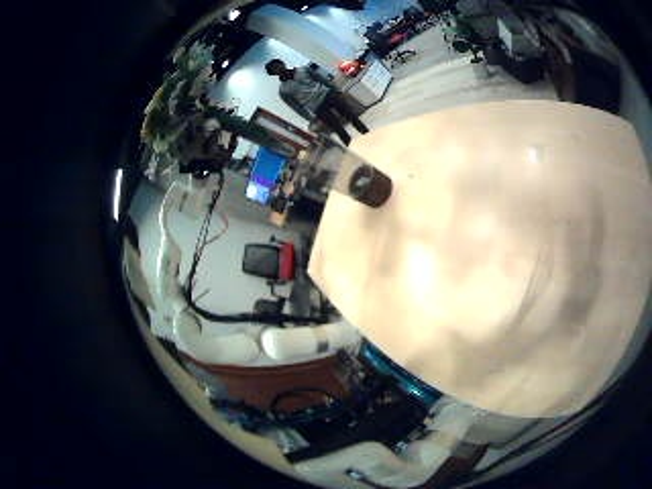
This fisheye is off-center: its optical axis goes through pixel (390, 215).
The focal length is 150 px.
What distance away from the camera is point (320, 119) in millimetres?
1498

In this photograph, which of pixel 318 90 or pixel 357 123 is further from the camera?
pixel 357 123

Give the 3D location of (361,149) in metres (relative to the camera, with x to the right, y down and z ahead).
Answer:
(-0.140, -0.308, 0.676)

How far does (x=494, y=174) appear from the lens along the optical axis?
291 millimetres

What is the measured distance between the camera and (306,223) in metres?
2.416

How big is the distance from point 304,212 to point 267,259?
865mm

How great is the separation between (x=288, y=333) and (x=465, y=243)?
53.4cm

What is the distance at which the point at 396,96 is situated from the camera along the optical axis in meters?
2.029

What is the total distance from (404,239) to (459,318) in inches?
8.96

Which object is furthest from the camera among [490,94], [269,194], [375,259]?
[269,194]

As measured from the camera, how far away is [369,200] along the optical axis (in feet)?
1.455

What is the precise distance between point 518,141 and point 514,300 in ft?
1.106

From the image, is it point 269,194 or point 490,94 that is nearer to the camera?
point 490,94

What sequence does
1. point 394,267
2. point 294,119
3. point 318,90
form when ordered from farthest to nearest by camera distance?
point 294,119 → point 318,90 → point 394,267

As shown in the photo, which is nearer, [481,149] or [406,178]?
[481,149]

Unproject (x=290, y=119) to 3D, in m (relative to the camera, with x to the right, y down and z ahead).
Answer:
(-2.500, -2.378, 2.930)

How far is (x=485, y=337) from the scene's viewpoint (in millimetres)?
209

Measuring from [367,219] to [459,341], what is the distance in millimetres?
427

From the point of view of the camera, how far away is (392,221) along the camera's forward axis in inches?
17.33

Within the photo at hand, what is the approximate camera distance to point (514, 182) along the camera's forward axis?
0.258 m

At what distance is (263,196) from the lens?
1622 millimetres

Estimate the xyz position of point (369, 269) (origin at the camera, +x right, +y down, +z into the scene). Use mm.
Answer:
(-65, 165, 442)

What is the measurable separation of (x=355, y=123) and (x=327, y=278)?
1.853 m
